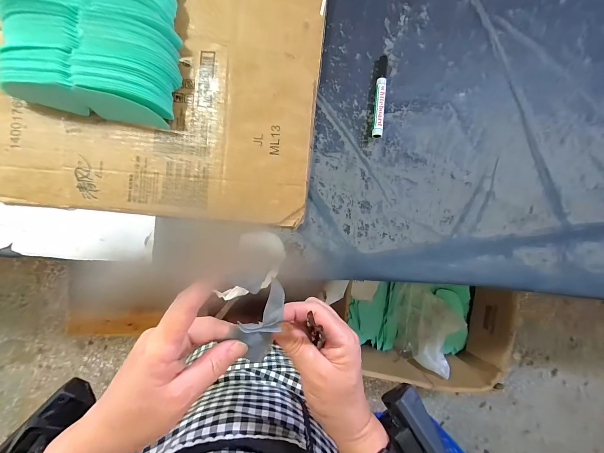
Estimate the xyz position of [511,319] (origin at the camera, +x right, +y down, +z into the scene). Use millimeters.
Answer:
(678, 301, 869)

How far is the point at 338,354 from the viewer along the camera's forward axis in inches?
9.39

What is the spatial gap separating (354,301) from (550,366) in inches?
37.16

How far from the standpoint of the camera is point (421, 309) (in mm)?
1025

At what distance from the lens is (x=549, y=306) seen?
1.207m

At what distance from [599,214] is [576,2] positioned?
39.8cm

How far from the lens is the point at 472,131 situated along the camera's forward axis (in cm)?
47.9

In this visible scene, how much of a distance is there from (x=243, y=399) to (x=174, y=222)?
280mm

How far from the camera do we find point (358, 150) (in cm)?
46.3

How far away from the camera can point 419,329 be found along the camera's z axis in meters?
1.008

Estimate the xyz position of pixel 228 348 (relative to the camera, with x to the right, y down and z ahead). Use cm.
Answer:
(-6.2, 10.4, 22.9)

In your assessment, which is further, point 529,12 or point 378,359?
point 378,359

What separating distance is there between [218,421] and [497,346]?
0.990m

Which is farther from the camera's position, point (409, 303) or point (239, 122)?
point (409, 303)

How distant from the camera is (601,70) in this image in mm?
506

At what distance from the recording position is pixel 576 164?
0.496m

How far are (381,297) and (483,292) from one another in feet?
1.168

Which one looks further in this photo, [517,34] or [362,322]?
[362,322]

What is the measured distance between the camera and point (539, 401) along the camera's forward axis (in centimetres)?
117.5

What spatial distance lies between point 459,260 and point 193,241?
44.9 centimetres

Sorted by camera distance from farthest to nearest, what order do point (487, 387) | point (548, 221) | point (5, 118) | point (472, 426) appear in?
point (472, 426), point (487, 387), point (548, 221), point (5, 118)

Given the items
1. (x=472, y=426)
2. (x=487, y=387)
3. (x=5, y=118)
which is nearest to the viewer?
(x=5, y=118)

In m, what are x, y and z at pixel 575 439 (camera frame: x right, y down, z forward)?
(1.224, 0.950, 1.199)
